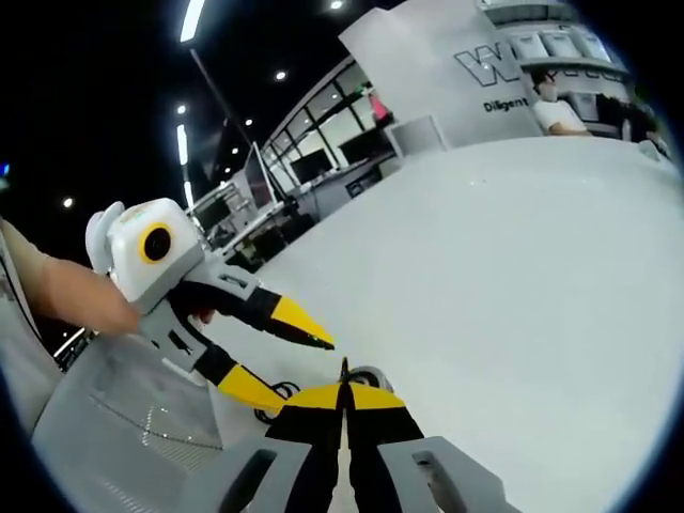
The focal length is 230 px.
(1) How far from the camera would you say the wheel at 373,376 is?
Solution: Roughly 14 cm.
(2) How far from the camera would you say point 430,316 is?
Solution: Roughly 19 cm.
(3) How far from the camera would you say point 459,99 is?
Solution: Roughly 156 cm.
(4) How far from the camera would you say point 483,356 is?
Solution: Roughly 13 cm.
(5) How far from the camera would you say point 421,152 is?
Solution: Roughly 156 cm.
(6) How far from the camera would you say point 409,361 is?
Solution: Roughly 16 cm.
